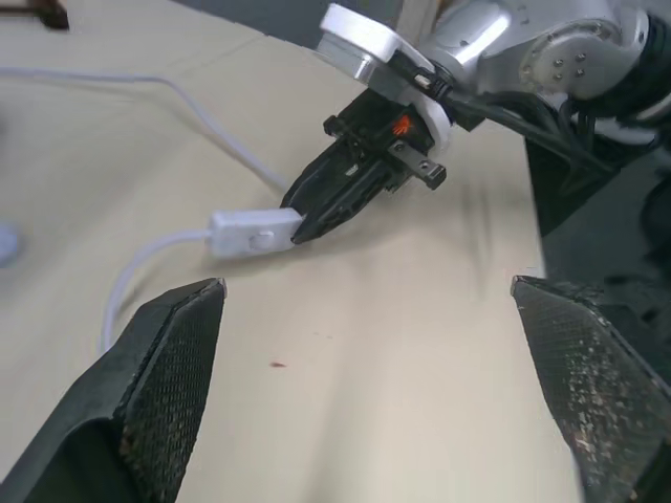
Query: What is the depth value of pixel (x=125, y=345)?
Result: roughly 6.8 cm
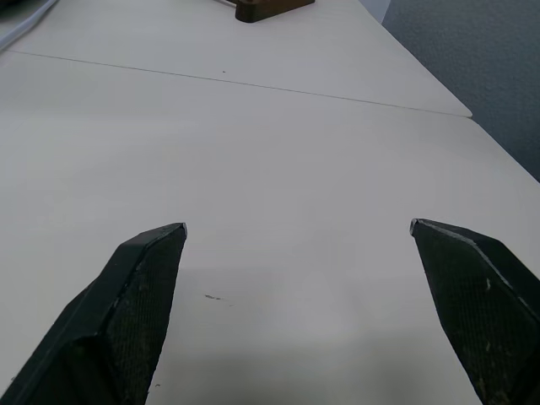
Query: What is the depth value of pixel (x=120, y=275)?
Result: roughly 6.5 cm
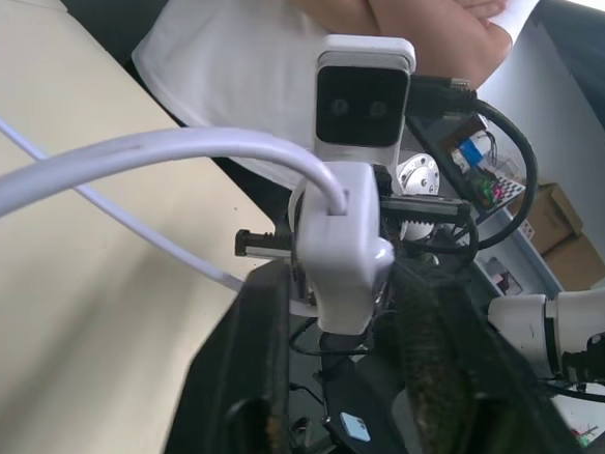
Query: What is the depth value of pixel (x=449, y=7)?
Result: roughly 50.7 cm
